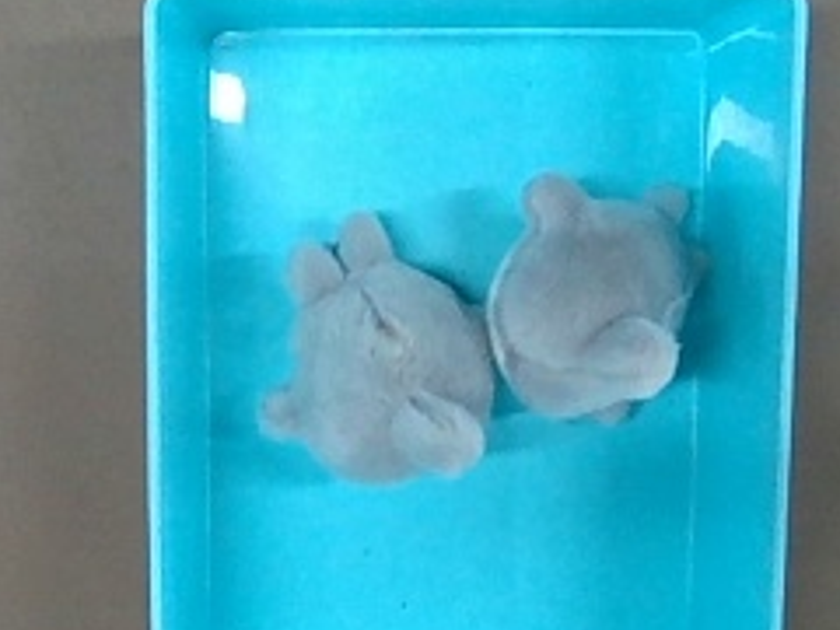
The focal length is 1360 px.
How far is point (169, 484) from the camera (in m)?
0.544
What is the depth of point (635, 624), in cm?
62.4
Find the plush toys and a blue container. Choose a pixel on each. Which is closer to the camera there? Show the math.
Plush toys: pixel (372, 362), depth ≈ 54.3 cm
Blue container: pixel (453, 628), depth ≈ 62.7 cm
Depths: 54.3 < 62.7
Closer to the camera: plush toys
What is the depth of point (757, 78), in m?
0.534
